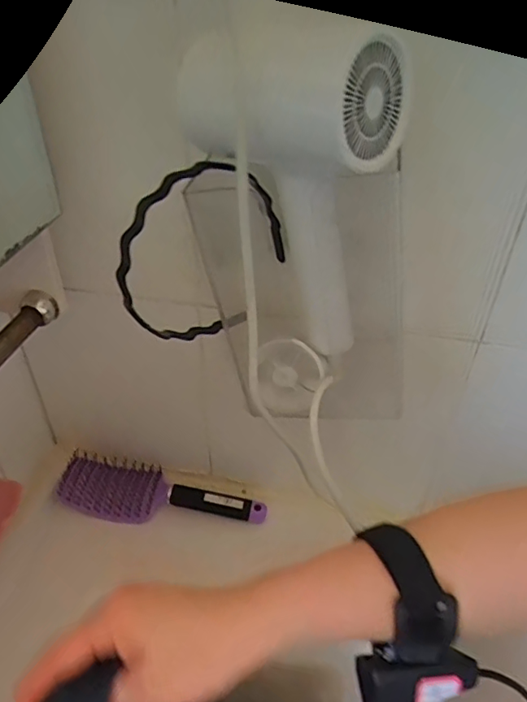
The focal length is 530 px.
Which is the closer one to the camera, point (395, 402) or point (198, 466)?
point (395, 402)

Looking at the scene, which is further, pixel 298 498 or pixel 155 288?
pixel 298 498

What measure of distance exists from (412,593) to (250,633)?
95 millimetres

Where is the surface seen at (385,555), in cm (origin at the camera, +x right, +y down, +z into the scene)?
(7.4, 12.5, 32.3)

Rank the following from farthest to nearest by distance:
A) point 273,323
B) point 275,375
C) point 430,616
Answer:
point 273,323
point 275,375
point 430,616

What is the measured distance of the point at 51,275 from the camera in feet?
1.477

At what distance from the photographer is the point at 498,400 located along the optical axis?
0.510 meters

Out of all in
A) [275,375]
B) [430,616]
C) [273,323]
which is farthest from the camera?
[273,323]

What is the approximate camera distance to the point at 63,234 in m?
0.492

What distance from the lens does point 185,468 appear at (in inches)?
25.95

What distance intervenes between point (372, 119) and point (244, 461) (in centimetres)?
44.3

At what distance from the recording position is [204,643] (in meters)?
0.287

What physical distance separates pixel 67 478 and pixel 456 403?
44.2 cm

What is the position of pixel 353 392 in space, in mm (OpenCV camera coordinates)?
(94, 43, 553)

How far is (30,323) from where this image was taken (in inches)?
17.31

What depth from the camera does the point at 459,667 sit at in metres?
0.334

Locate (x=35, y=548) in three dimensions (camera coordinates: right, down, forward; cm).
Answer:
(-26.3, 22.8, 61.0)

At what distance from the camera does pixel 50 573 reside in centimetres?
61.0

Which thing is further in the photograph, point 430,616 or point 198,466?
point 198,466

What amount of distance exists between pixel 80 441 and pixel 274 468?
0.244m

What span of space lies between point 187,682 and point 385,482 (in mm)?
378

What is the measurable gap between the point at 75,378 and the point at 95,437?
3.39 inches

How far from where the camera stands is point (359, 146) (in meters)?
0.280
